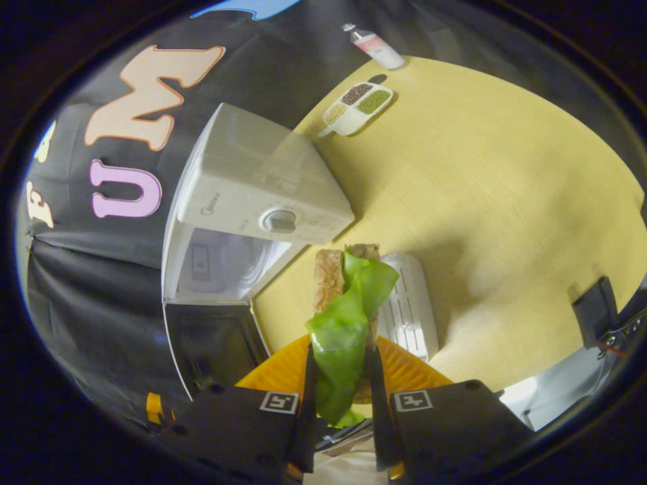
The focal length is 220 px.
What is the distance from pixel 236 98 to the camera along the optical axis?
389mm

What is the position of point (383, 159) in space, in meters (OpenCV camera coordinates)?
(0.096, -0.157, 0.323)

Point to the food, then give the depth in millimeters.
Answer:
[346,316], 95 millimeters

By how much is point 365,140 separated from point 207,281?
50.9 centimetres

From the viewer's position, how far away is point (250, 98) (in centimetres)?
40.5

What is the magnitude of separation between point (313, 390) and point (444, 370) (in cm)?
23.8

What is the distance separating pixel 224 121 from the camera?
242 millimetres

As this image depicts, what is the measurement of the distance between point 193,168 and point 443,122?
0.345 meters

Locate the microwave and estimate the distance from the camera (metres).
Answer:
(259, 182), 0.212 metres

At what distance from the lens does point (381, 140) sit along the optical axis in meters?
0.329

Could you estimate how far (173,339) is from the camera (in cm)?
32.2

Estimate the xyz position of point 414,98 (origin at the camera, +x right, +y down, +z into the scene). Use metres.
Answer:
(0.158, -0.303, 0.282)

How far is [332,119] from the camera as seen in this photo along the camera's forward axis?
0.409m

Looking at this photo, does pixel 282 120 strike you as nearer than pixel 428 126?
No

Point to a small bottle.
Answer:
(373, 46)

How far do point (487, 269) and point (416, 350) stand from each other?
0.134 m

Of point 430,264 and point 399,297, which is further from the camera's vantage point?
point 430,264

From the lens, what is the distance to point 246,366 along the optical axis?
38.6cm

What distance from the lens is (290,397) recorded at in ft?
0.195

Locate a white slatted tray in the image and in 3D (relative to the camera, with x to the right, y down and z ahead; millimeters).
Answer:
(410,306), at (84, 71, 186)

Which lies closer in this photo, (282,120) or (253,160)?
(253,160)
